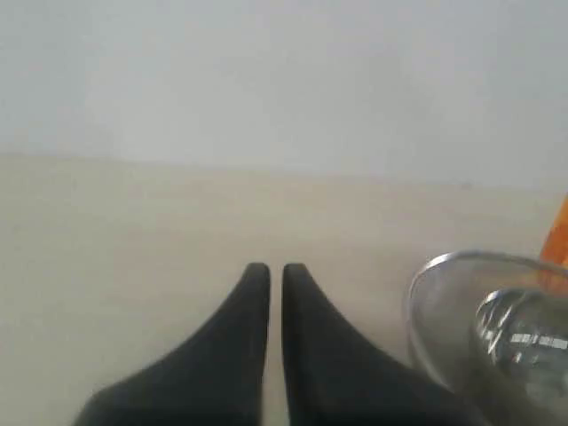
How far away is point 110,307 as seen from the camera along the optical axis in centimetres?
42.9

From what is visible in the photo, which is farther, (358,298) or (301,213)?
(301,213)

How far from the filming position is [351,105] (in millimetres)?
687

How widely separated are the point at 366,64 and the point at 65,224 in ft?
1.552

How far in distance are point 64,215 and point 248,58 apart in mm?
337

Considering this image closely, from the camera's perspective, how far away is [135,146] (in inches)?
28.20

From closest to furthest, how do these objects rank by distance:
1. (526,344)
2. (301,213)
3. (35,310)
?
(526,344) → (35,310) → (301,213)

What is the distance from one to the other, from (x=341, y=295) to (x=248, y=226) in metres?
0.171

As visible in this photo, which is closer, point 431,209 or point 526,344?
point 526,344

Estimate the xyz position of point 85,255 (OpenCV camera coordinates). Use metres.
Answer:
(-0.225, 0.071, 0.505)

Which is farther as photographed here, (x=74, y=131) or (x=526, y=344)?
(x=74, y=131)

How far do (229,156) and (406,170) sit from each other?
0.301 meters

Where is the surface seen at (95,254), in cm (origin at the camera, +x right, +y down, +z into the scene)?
(-21.5, 7.0, 50.8)

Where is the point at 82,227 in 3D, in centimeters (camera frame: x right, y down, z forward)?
(-25.2, 4.3, 55.7)

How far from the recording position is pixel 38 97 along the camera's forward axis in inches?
26.53

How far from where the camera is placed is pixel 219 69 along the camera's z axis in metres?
0.657

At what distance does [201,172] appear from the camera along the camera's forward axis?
0.730 m

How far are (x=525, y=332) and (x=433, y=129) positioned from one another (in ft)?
1.369

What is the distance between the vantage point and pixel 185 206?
0.624 metres

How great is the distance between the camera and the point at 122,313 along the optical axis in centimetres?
42.3

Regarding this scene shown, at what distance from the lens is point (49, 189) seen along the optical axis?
25.28 inches

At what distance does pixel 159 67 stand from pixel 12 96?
231mm

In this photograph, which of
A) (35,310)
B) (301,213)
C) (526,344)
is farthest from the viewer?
(301,213)
